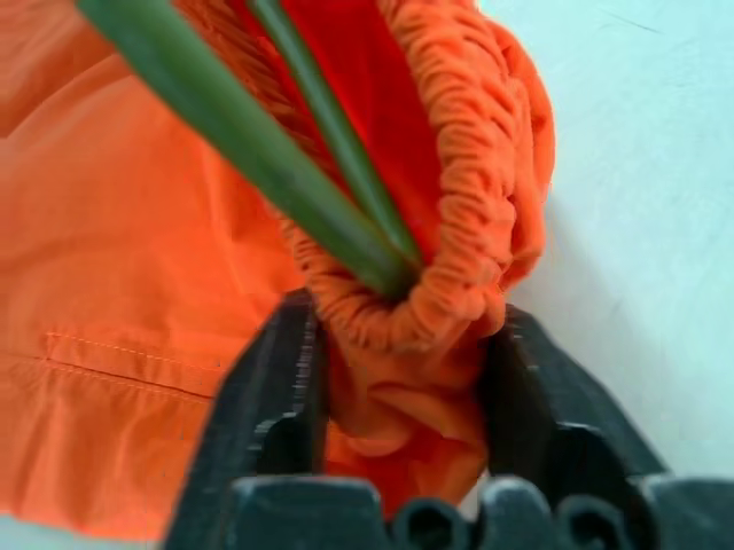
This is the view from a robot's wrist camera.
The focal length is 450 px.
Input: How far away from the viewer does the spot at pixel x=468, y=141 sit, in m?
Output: roughly 0.061 meters
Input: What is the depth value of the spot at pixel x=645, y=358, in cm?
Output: roughly 11.7 centimeters
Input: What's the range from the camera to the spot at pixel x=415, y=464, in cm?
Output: roughly 8.6 centimeters
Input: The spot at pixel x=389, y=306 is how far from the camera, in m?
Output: roughly 0.067 meters
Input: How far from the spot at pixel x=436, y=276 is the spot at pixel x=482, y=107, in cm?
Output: roughly 2.5 centimeters
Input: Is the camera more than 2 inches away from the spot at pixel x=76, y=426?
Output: yes
